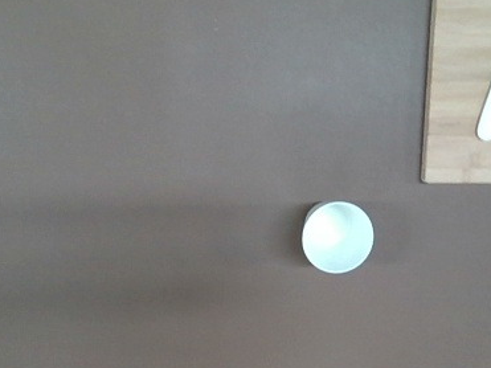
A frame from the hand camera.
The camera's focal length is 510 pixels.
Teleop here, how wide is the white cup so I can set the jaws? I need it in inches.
3.1 inches

